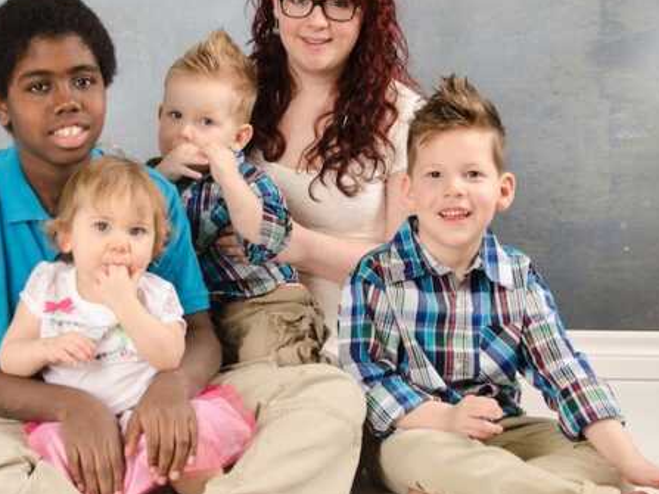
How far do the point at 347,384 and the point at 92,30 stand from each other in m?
0.76

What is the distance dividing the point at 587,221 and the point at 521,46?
49cm

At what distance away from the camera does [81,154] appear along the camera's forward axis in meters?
2.42

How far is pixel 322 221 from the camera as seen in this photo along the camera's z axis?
9.60 ft

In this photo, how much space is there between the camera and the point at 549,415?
332cm

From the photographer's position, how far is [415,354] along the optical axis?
8.59 ft

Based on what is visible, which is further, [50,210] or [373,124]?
[373,124]

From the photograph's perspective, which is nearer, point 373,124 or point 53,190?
point 53,190

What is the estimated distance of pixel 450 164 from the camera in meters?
2.51

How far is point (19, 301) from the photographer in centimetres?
236

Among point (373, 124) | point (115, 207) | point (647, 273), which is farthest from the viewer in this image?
point (647, 273)

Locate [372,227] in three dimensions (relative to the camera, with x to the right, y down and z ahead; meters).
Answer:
(0.09, -0.04, 2.95)

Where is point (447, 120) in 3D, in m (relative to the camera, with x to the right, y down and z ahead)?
(0.21, -0.23, 2.53)

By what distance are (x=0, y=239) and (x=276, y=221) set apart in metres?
0.54

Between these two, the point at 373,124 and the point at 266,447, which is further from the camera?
the point at 373,124

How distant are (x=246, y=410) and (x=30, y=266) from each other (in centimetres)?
45

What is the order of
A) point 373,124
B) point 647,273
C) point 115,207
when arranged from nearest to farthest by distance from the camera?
point 115,207
point 373,124
point 647,273

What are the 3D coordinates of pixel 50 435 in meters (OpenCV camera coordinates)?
(-0.45, 0.31, 2.32)

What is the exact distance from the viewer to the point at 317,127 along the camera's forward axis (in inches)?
115

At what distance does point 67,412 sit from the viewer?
228 centimetres

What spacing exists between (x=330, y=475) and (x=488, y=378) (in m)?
0.42

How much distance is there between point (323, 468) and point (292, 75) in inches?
37.1

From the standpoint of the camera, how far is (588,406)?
254cm
